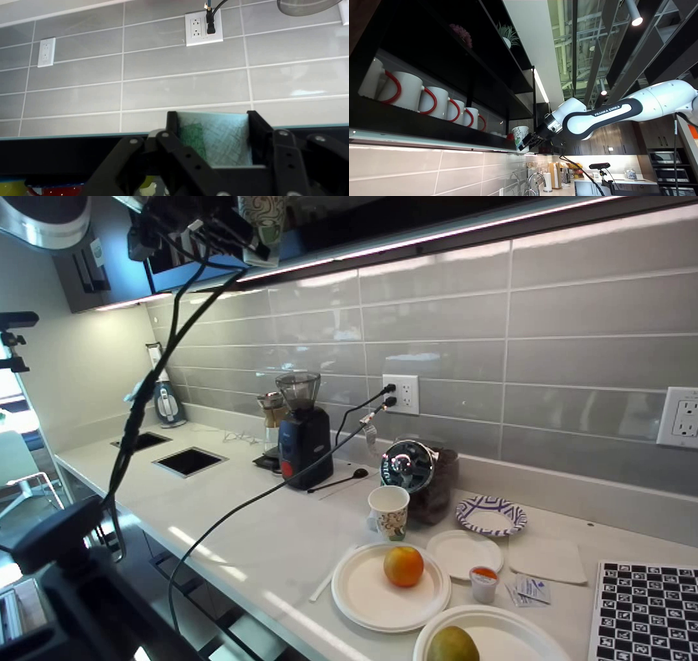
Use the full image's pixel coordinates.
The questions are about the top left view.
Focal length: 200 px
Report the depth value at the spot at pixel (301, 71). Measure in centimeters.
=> Maybe 55.5 cm.
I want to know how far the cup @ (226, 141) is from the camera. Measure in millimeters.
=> It's 140 mm away.
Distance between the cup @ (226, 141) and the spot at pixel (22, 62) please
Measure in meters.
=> I'd say 0.934 m.
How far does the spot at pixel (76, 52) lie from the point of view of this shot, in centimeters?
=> 74.6 cm.
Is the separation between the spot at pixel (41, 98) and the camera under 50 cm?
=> nope
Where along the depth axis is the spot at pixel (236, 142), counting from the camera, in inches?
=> Close to 5.6 in.
